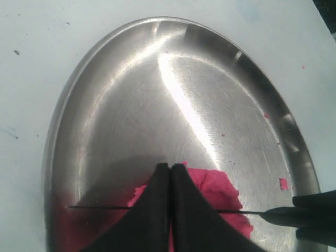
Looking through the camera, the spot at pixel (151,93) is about 19cm away.
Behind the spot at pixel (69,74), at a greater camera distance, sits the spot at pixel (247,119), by 10cm.
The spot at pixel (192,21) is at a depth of 25cm.
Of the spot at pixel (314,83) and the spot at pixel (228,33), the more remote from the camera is the spot at pixel (314,83).
